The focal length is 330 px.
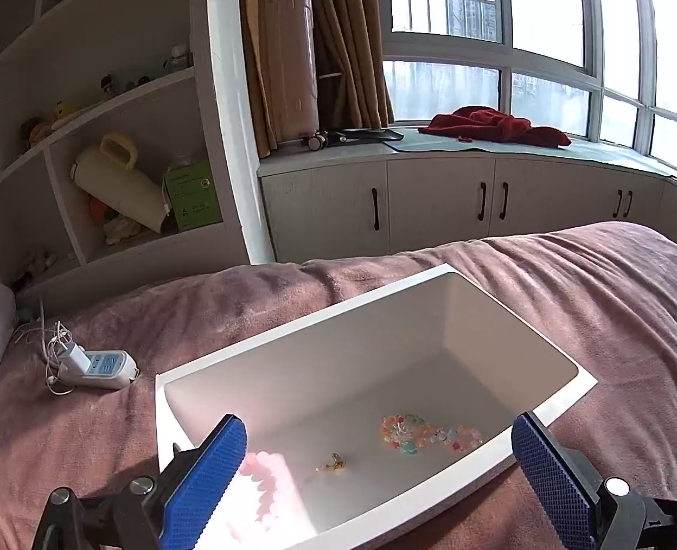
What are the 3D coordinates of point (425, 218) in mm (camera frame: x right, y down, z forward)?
(263, -179, 1003)

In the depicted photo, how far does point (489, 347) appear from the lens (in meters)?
0.28

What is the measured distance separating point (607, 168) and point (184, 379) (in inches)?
57.15

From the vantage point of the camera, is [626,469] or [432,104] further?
[432,104]

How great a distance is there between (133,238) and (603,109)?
2.39m

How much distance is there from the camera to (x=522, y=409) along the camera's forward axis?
249mm

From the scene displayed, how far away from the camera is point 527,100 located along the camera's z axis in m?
1.40

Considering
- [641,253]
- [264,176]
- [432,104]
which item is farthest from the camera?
[432,104]

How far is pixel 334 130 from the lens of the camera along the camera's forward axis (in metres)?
1.18

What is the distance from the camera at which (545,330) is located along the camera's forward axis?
33.2cm

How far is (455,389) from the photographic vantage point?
0.30 meters

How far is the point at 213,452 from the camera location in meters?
0.08

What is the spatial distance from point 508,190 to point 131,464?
3.781ft

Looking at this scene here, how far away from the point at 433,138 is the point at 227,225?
82.9cm

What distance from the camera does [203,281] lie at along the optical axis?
1.719 ft

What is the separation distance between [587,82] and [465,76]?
798 millimetres

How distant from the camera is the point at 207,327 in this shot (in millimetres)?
428

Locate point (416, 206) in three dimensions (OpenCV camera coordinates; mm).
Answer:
(231, -211, 982)

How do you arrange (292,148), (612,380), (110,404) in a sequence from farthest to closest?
(292,148)
(110,404)
(612,380)

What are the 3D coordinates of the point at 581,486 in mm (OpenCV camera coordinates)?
(59, 50, 53)

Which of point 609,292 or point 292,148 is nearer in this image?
point 609,292

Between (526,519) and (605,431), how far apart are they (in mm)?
118
